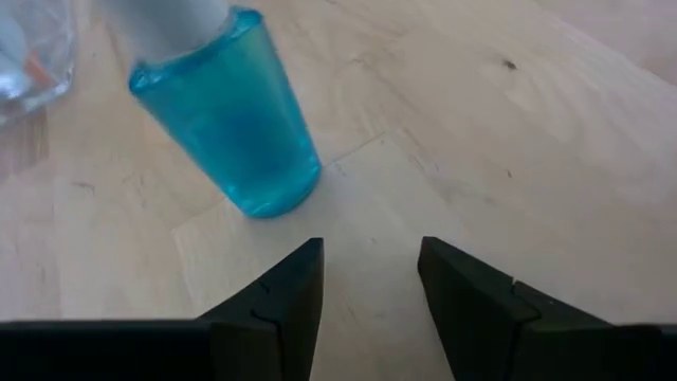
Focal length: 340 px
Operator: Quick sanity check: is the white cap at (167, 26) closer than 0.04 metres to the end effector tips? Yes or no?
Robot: No.
